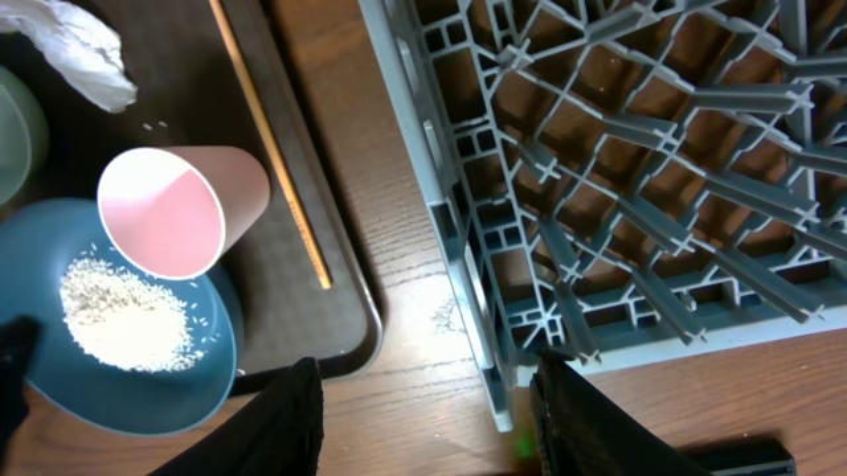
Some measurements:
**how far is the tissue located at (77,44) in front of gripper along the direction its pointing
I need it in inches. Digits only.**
9.6

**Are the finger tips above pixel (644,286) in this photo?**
no

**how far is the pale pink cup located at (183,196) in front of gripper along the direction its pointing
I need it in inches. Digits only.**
8.1

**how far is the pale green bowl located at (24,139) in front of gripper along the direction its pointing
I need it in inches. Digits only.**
8.4

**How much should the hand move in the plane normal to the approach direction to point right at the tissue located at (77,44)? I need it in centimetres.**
left by 23.4 and up by 7.0

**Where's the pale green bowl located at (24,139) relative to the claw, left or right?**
left

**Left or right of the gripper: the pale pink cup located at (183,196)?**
left

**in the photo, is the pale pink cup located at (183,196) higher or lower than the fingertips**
higher

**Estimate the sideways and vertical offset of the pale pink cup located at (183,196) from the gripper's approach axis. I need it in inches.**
left by 6.5 and down by 1.0

